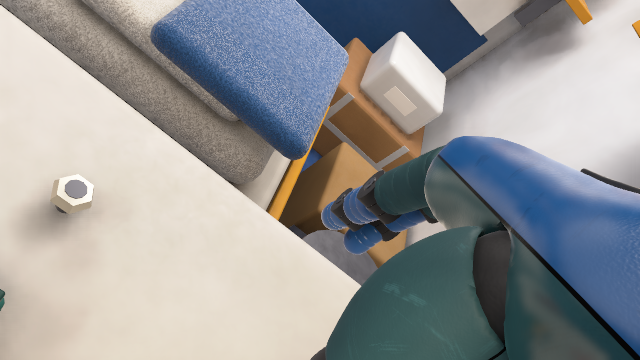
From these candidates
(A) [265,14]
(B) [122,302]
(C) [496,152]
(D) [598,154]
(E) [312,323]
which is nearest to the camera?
(C) [496,152]

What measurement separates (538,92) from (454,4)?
0.731 metres

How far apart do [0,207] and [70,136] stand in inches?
5.79

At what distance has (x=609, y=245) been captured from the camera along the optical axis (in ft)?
0.206

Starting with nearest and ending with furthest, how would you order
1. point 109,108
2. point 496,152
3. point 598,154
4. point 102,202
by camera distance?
point 496,152, point 102,202, point 109,108, point 598,154

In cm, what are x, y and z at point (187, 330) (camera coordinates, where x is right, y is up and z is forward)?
(-19.6, -22.3, 64.8)

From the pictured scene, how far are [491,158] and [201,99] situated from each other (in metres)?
1.180

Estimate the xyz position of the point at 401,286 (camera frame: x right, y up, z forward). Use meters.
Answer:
(0.016, -0.021, 0.086)

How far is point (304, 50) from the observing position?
1424 mm

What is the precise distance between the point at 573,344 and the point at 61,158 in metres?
0.715

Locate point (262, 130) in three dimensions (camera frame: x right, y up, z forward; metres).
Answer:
(-0.156, 0.134, 1.188)

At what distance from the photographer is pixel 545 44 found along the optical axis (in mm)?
2192

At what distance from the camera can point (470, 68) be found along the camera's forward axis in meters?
2.693

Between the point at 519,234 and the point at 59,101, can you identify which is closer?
the point at 519,234

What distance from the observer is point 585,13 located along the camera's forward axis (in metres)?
1.836

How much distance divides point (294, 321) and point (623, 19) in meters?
1.929

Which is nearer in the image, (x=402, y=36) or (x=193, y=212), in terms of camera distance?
(x=193, y=212)

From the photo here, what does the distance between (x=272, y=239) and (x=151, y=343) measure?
0.288 metres

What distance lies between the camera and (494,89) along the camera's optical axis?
2292mm

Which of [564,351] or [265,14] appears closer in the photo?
[564,351]

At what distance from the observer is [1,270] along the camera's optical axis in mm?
533

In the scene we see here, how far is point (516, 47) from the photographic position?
240.9cm

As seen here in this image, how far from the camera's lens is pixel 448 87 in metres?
2.761
